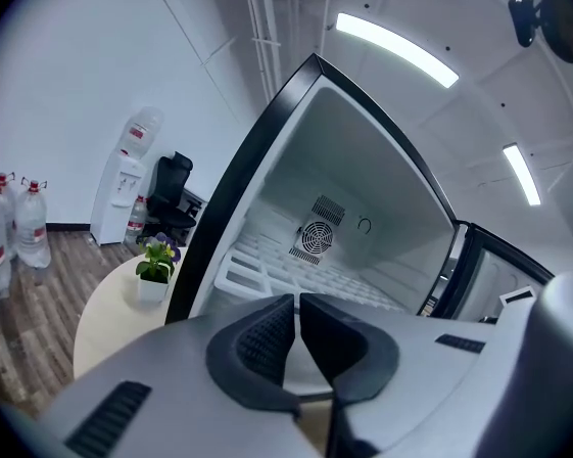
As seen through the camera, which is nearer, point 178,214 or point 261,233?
point 261,233

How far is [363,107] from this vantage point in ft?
0.413

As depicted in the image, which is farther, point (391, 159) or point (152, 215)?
point (152, 215)

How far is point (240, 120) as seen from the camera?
2346 mm

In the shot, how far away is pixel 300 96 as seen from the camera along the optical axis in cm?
11.1

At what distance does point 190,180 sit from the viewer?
2124 millimetres

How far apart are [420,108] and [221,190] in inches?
130.48

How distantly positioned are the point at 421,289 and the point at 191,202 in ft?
8.028

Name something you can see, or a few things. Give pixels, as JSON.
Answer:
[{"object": "shelf", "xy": [274, 265]}]

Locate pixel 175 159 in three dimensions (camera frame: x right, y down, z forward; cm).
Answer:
(-140.8, -84.3, 160.2)

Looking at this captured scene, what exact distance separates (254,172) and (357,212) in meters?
0.342

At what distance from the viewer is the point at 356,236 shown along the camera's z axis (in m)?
0.396

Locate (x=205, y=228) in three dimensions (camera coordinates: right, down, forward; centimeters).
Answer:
(-6.5, 0.0, 11.8)

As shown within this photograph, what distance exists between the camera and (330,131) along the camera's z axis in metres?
0.185

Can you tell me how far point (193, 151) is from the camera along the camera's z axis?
1.886 metres

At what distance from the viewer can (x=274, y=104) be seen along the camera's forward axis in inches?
4.29

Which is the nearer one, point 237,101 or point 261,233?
point 261,233

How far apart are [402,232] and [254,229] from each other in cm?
36.2
